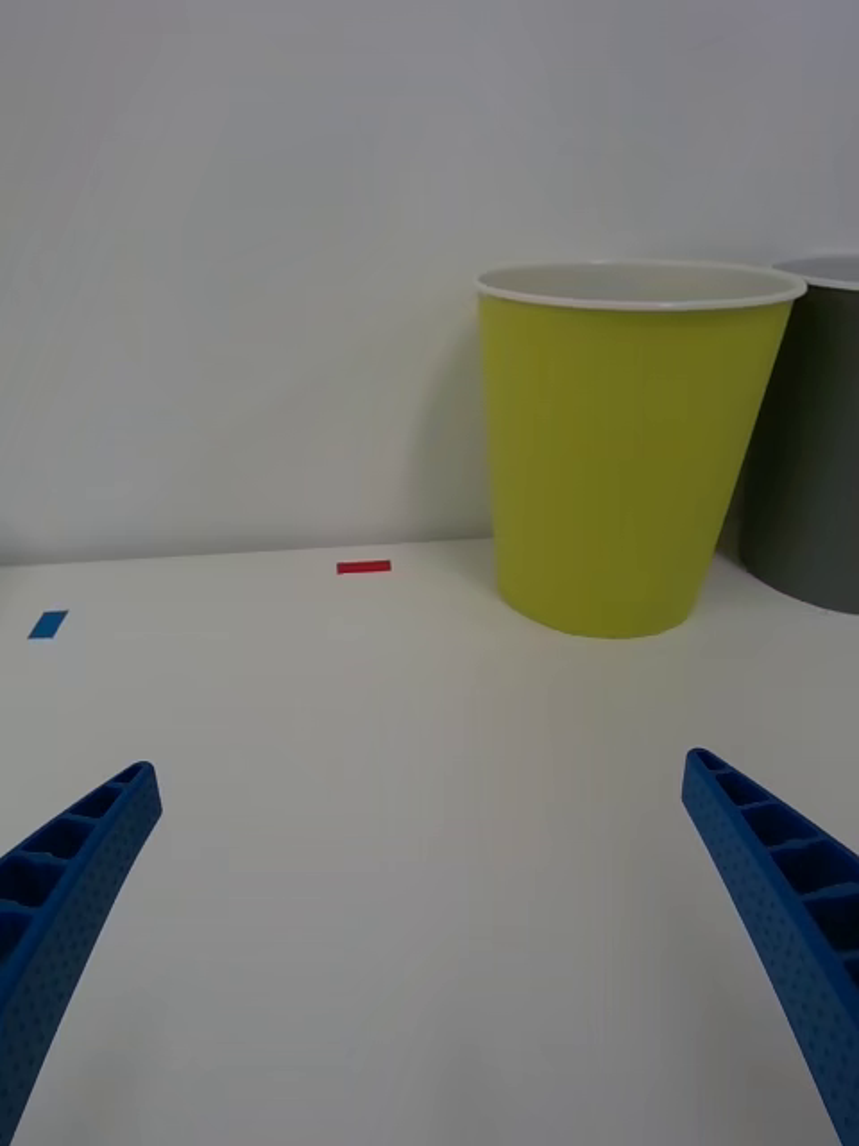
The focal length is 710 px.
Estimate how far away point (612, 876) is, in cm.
32.7
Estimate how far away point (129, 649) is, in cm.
50.5
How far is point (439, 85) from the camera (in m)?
0.475
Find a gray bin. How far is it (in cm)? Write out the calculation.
Position in the image: (800, 520)
Edges: (799, 260), (799, 597)
Size in pixels = 597 - 260 = 337 px
Physical size ≈ 26.0 cm
Depth = focal length * physical size / size in pixels = 710 * 26.0 / 337 = 54.8 cm
